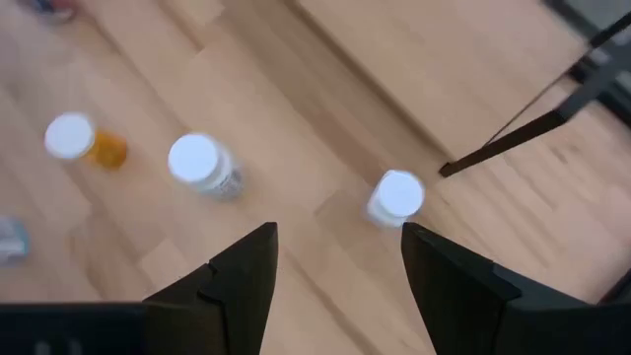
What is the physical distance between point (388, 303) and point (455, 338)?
0.282 metres

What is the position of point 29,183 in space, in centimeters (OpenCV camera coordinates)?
(-32.9, 0.5, 36.8)

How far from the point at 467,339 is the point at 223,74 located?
15.24 inches

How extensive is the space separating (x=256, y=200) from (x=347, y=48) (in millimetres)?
194

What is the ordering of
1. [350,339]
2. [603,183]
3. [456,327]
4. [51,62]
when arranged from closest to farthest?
[456,327] → [350,339] → [603,183] → [51,62]

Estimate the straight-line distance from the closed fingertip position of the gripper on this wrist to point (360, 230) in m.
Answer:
0.249

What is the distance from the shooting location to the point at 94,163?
338 millimetres

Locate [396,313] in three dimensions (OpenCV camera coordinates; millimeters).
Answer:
(89, 140, 335)

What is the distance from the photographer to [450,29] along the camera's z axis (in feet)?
1.134

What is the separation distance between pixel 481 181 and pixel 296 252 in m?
0.222

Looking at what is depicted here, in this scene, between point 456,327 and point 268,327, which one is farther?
point 268,327

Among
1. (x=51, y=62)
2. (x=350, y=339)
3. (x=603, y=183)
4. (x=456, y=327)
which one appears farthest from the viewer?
(x=51, y=62)

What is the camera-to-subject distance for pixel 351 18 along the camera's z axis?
352 mm

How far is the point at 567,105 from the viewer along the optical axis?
0.183 m

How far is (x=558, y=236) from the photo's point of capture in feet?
1.138

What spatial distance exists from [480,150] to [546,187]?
0.156 meters

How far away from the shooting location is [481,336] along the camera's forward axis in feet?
0.213

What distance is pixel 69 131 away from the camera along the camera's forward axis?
30.9cm

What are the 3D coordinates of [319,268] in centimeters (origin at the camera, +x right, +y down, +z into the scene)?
(0.8, 9.6, 34.4)

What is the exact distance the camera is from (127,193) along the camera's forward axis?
0.364m

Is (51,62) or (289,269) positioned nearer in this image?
(289,269)

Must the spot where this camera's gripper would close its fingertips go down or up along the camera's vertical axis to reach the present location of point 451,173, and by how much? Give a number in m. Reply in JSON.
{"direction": "up", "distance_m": 0.026}

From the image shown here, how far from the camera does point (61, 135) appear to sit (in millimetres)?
308

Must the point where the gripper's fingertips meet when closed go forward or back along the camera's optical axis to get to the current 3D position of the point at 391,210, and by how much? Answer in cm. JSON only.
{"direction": "forward", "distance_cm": 16.3}

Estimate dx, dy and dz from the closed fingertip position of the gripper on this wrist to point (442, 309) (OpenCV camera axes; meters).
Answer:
(0.022, 0.014, -0.029)

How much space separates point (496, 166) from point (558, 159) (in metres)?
0.073

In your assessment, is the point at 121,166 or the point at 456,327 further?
the point at 121,166
